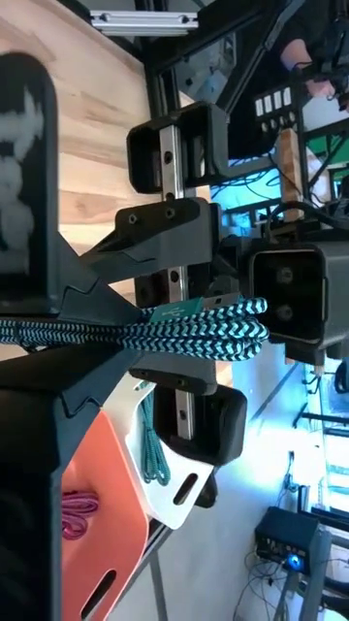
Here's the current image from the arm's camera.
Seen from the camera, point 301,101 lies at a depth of 1.387 meters.
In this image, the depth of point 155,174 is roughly 0.180 meters.
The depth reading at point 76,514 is 0.348 meters.
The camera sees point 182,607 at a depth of 1.999 meters.
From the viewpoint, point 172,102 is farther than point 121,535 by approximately 0.183 meters.
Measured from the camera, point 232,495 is 2.668 meters away.
